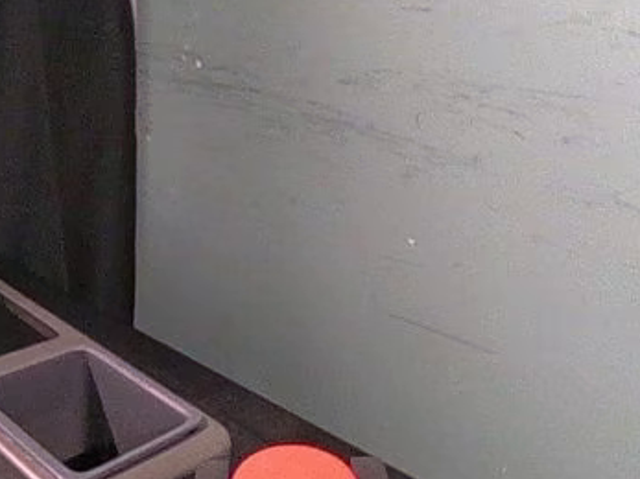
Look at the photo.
<question>If I'm looking through this camera, how far away is pixel (270, 190)?</question>
<answer>From the viewpoint of this photo, pixel (270, 190) is 34.5 inches away.</answer>
<question>Which one is farther, camera-wise: pixel (98, 262) or pixel (272, 50)?</question>
<answer>Of the two, pixel (98, 262) and pixel (272, 50), the farther is pixel (98, 262).</answer>
<question>Is pixel (384, 371) farther from the camera than pixel (639, 273), or is it the other way around?</question>
<answer>Between pixel (384, 371) and pixel (639, 273), the greater distance from the camera belongs to pixel (384, 371).</answer>
<question>Find the distance between pixel (137, 218) and the camera.</question>
<answer>Relative to the camera, pixel (137, 218) sits at a depth of 40.3 inches.</answer>
<question>Is the separation between pixel (559, 166) and the camera under 13 inches?</question>
<answer>no</answer>
<question>What is the Euclidean distance between pixel (137, 218) and pixel (384, 371)?</question>
<answer>The straight-line distance between pixel (137, 218) and pixel (384, 371) is 16.6 inches.</answer>
<question>What is the direct line distance between pixel (559, 166) and pixel (272, 50)?</question>
<answer>The vector from pixel (559, 166) to pixel (272, 50) has a length of 13.5 inches.</answer>
